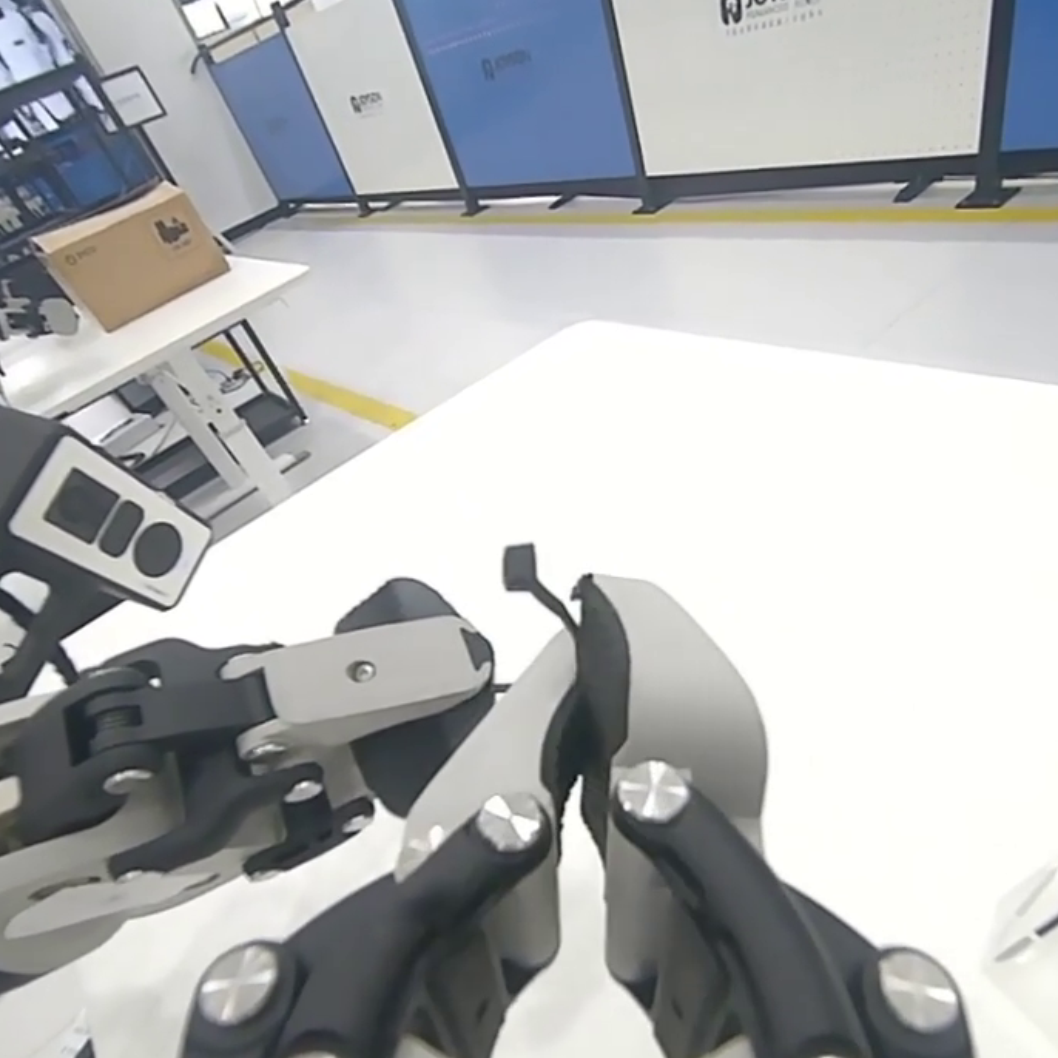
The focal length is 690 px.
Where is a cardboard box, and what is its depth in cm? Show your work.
Location: (130, 259)
Edges: (65, 287), (200, 220)
Apparent span = √((200 - 65)² + (287 - 220)²) = 151 px
Physical span ≈ 29.3 cm
Distance from the camera = focal length × physical span / apparent span = 690 × 29.3 / 151 = 133.9 cm
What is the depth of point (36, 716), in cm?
15.3
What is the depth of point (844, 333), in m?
1.726
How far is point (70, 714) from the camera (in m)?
0.150
